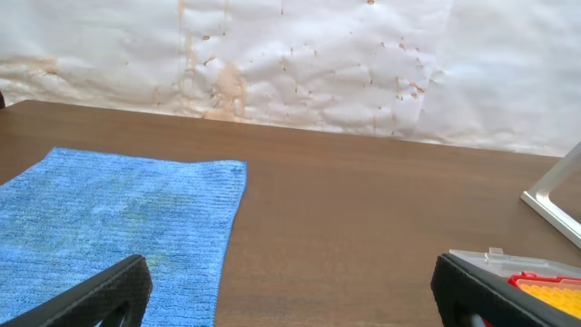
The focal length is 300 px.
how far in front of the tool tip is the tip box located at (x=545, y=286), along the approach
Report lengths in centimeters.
11.6 centimeters
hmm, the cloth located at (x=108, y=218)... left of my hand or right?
Left
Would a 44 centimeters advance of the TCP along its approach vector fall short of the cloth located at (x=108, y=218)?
No
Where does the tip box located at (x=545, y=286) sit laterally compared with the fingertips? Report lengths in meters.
Right 0.211 meters
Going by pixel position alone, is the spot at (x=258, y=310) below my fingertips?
Yes
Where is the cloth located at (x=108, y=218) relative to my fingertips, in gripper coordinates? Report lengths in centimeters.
Left 21.4 centimeters / down 13.0 centimeters / forward 18.8 centimeters
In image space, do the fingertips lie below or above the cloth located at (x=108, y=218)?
Below
